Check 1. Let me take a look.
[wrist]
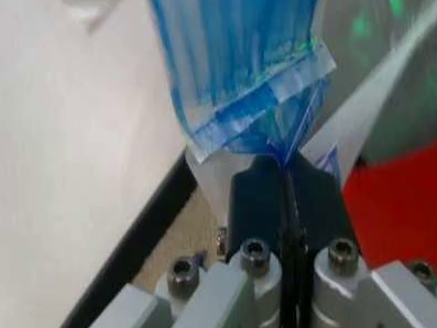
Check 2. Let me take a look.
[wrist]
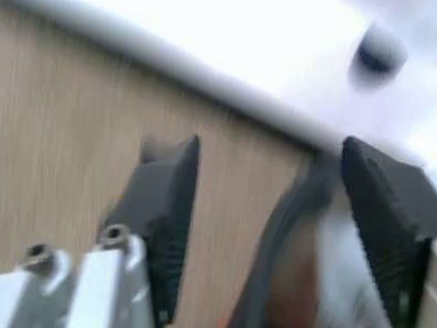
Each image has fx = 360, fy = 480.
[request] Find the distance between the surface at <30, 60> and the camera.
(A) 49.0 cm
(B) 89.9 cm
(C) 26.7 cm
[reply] A
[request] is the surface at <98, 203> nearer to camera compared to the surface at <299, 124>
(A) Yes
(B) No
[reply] A
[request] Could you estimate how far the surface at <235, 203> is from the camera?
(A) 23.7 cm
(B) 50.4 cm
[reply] B
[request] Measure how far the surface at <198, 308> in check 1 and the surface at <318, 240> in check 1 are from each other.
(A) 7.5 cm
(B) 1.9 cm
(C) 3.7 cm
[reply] C
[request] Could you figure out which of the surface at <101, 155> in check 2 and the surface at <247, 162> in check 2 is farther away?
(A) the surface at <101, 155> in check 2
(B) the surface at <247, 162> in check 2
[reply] B
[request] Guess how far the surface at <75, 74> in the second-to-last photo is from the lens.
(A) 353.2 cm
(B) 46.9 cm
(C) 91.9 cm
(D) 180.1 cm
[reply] B
